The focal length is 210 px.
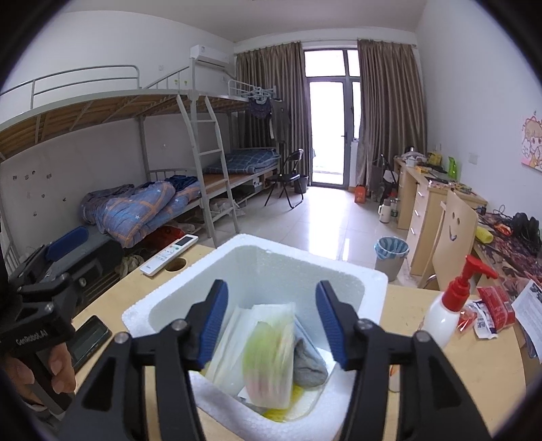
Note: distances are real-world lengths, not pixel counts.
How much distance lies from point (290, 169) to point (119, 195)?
95.18 inches

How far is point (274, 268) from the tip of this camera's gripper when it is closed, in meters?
0.10

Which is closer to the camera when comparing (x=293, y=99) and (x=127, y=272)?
(x=127, y=272)

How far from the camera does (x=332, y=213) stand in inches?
101.62

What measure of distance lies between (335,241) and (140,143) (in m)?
2.56

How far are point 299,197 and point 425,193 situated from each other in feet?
6.86

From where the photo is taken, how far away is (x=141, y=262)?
1.52 meters

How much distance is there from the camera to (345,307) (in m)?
0.09

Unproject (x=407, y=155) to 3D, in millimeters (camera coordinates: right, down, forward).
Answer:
(1711, -957, 2082)

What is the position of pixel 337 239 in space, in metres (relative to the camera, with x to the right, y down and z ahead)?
(0.658, 0.084, 2.013)

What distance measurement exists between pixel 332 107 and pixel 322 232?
233.7 centimetres

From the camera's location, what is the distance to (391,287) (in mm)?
366

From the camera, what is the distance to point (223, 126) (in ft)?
11.10

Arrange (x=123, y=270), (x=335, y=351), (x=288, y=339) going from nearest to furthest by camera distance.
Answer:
(x=335, y=351) → (x=288, y=339) → (x=123, y=270)

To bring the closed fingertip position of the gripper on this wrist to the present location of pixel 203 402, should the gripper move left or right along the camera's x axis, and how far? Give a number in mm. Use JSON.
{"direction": "left", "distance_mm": 39}

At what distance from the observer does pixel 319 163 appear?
354.8 cm

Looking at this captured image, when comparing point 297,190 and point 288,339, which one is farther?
point 297,190

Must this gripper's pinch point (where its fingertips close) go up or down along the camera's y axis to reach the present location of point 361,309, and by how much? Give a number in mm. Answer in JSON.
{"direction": "down", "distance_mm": 23}

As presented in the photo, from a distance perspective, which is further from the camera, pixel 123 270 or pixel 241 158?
pixel 241 158

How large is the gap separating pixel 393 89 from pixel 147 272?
3.68m

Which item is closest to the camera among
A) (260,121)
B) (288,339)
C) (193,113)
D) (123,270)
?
(288,339)

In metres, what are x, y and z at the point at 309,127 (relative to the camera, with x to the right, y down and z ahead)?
(0.647, -1.763, 3.197)

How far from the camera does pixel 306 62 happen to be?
275.0 cm

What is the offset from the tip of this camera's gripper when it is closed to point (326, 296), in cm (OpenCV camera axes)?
(2.7, -0.3, -2.8)

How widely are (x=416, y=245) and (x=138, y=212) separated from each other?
2.04m

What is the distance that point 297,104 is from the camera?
9.995ft

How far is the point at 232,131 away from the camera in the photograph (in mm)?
3641
